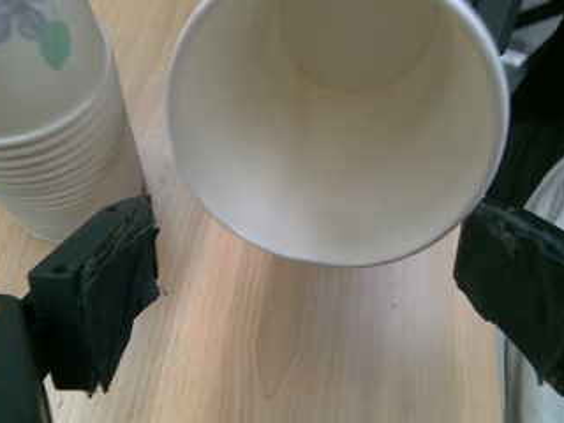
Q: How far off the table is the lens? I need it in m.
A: It's 0.207 metres up.
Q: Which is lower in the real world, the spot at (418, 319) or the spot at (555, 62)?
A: It's the spot at (418, 319).
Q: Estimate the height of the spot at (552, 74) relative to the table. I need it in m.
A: It's 0.024 metres up.
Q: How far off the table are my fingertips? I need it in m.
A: The tips are 0.107 metres up.
